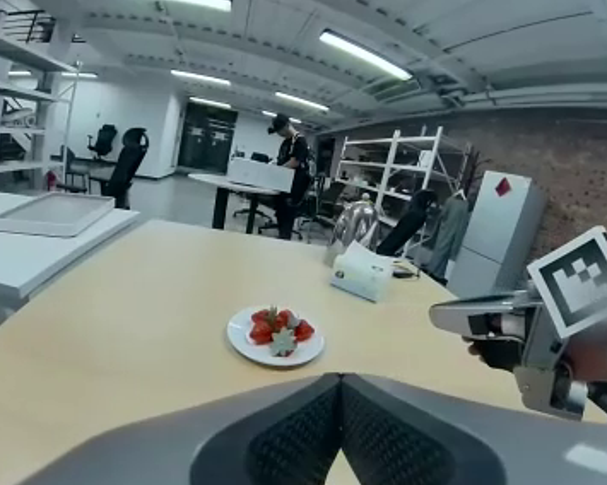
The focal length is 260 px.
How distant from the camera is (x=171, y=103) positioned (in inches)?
200.04

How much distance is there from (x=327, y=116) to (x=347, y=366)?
5697 mm

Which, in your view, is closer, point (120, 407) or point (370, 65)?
point (120, 407)

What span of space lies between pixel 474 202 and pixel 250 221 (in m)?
2.759

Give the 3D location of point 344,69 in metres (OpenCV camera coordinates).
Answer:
(0.612, -2.871, 3.770)

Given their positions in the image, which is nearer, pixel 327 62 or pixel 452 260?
pixel 452 260

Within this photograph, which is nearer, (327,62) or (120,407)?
(120,407)

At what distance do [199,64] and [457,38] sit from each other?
15.268 ft

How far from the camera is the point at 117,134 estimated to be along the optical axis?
502.4cm

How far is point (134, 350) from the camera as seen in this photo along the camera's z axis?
0.985ft

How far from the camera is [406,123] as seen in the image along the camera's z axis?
421.3 cm

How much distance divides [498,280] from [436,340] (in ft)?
7.398

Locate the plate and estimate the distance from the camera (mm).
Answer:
(245, 345), 350 mm

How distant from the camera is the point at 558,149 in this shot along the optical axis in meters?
1.860

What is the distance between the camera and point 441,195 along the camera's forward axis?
11.047 feet

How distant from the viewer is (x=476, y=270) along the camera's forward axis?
2211 millimetres

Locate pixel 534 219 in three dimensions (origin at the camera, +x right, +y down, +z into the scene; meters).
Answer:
(2.264, -0.253, 1.964)

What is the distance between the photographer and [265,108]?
5116 mm
